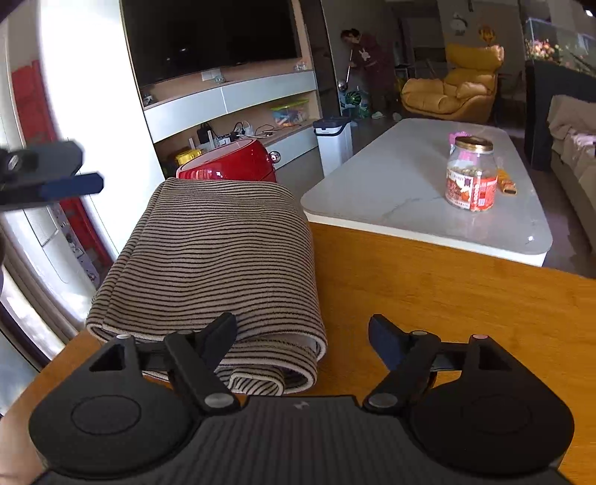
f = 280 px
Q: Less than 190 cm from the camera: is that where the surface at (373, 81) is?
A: No
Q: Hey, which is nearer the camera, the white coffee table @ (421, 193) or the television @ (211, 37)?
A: white coffee table
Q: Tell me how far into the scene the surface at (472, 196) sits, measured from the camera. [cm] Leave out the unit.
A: 48.4
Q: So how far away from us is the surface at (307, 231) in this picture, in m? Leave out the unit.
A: 0.240
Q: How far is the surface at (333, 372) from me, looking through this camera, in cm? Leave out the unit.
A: 17.5
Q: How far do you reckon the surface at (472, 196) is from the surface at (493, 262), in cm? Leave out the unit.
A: 33.3
